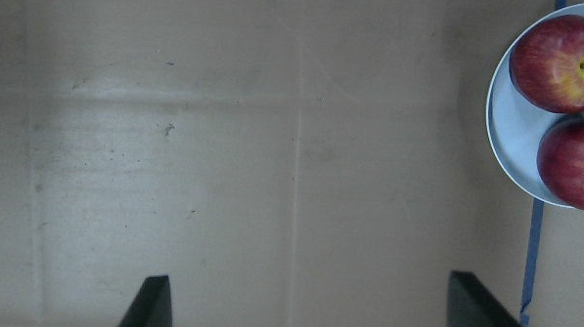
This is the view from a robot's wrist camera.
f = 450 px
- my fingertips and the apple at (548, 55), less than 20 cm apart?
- no
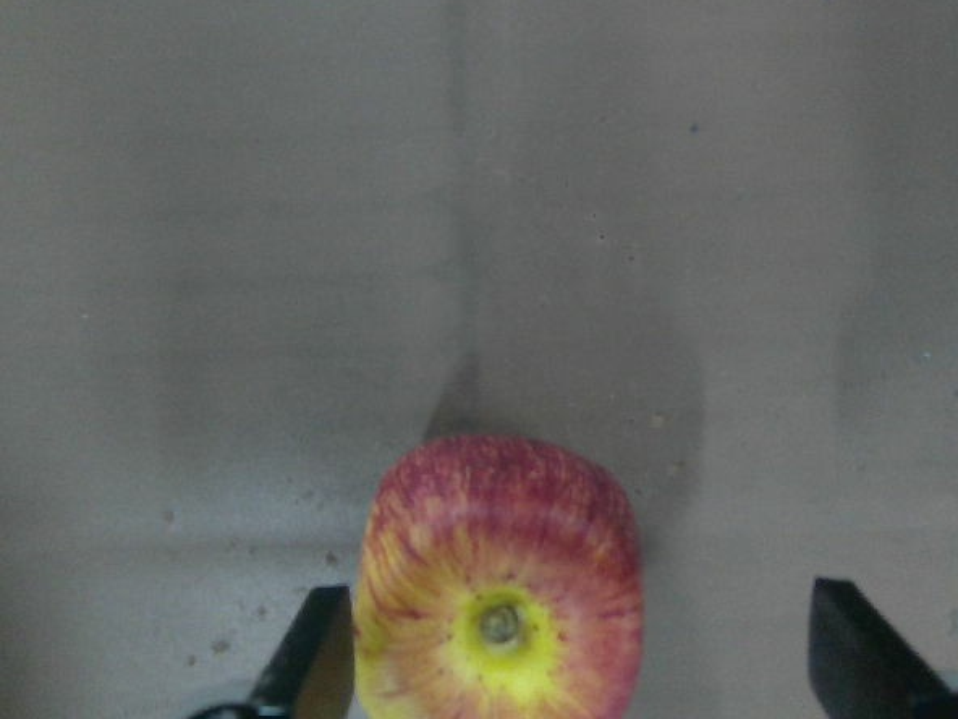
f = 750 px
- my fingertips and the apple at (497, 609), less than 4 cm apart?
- yes
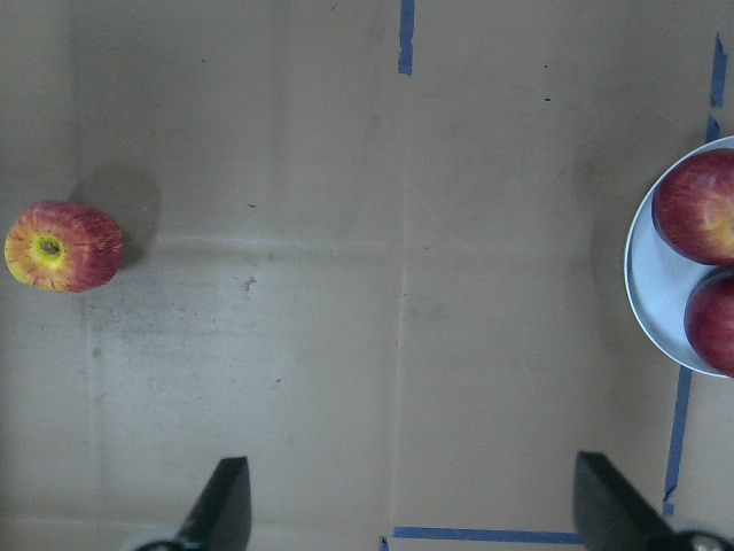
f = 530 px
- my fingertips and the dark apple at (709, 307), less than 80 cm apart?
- yes
